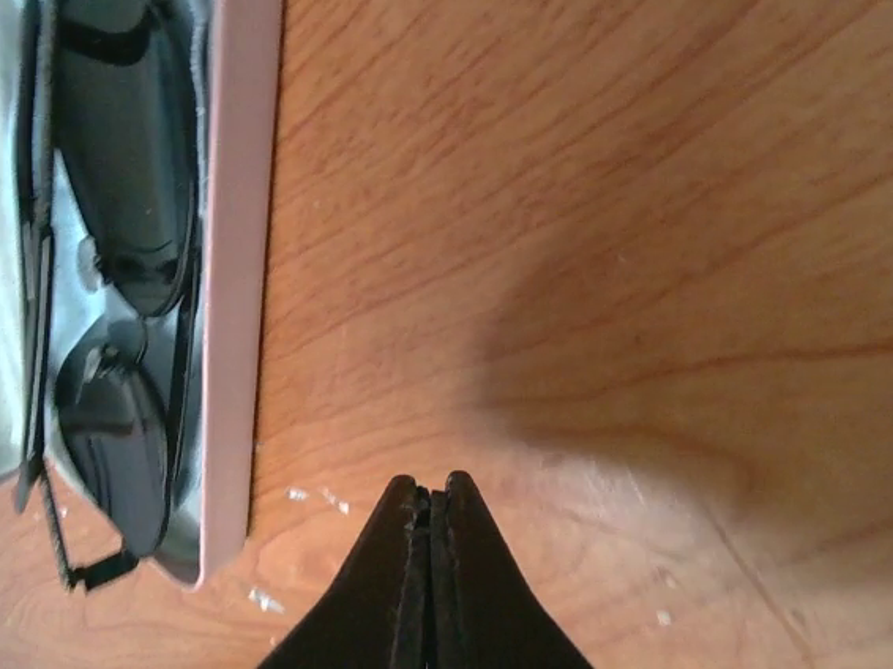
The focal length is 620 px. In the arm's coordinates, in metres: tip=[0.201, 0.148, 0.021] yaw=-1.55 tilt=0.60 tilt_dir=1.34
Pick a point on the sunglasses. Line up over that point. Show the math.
Sunglasses: pixel (115, 275)
Where the gripper would land: (483, 447)
Error right in the picture: about -0.071 m
Error up in the picture: about 0.025 m
Picture right, in the arm's axes = (cos(yaw), sin(yaw)) = (cos(-1.55), sin(-1.55)) = (0.021, -1.000)
Picture up, in the arm's axes = (-sin(yaw), cos(yaw)) = (1.000, 0.021)
Move = error right * picture right + error up * picture up = -0.071 * (0.021, -1.000) + 0.025 * (1.000, 0.021) = (0.024, 0.072) m
Target = tip + move = (0.201, 0.148) + (0.024, 0.072) = (0.225, 0.220) m
Distance to move = sqrt(0.024^2 + 0.072^2) = 0.076 m
Lined up before moving (within 0.02 m)? 0.076 >= 0.02, so no
